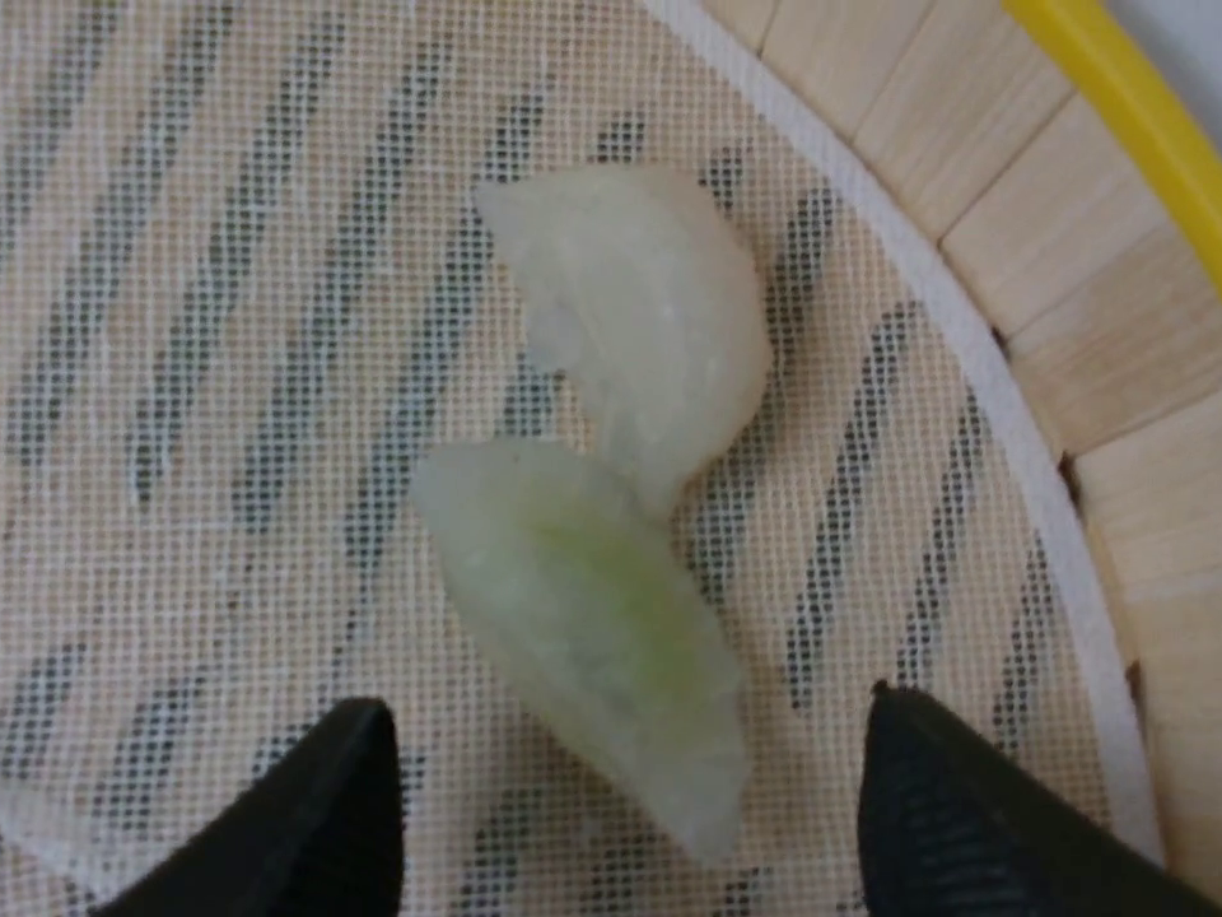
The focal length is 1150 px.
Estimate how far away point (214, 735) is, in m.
0.130
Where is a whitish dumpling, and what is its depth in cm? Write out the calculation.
Pixel: (637, 307)
Opposite edges: (591, 165), (698, 474)
Span in pixels = √((698 − 591)² + (474 − 165)²) = 327 px
True span ≈ 4.1 cm
Distance from the camera = focal length × true span ÷ span in pixels = 1150 × 4.1 ÷ 327 = 14.4 cm
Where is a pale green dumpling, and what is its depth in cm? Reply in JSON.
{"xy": [583, 613], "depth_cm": 13.5}
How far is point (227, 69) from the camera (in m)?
0.144
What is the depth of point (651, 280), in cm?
14.2
